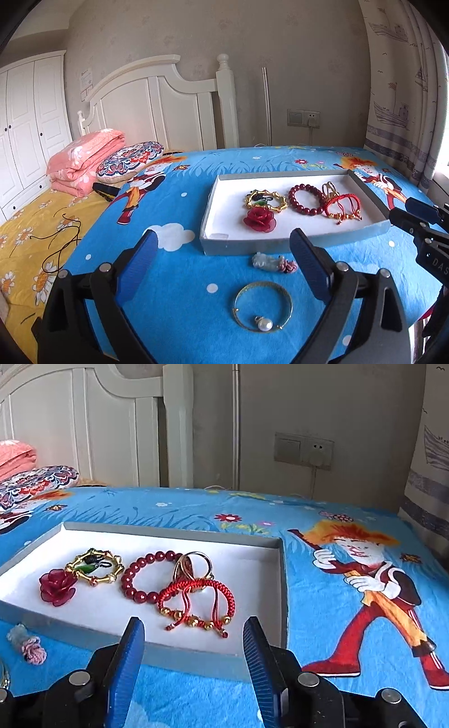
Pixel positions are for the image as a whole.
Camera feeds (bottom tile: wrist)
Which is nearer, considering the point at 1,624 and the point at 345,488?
the point at 1,624

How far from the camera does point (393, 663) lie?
19.3 centimetres

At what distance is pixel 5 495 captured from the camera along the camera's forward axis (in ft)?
2.133

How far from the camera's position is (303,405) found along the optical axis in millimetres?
725

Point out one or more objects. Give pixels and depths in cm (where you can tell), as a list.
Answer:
- dark red bead bracelet (151, 581)
- gold bamboo bracelet (95, 566)
- pink knot (27, 641): 17.8 cm
- red cord bracelet (197, 602)
- red rose ornament (57, 589): 23.5 cm

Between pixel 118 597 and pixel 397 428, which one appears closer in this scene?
pixel 118 597

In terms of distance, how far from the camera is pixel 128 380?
31.73 inches

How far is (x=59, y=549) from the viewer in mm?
320

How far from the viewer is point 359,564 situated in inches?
13.02

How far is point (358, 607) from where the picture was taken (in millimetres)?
259

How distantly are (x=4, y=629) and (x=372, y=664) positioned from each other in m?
0.330

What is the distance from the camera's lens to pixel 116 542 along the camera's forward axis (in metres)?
0.332

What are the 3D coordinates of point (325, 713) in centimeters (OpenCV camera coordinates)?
(2.8, 4.3, 6.1)

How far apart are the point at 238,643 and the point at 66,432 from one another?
1.161 m

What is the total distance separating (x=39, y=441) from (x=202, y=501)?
42.32 inches

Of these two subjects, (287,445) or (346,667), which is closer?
(346,667)

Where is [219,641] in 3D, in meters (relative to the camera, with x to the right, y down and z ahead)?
(-0.003, 0.075, 0.216)

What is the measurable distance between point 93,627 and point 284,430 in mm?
751
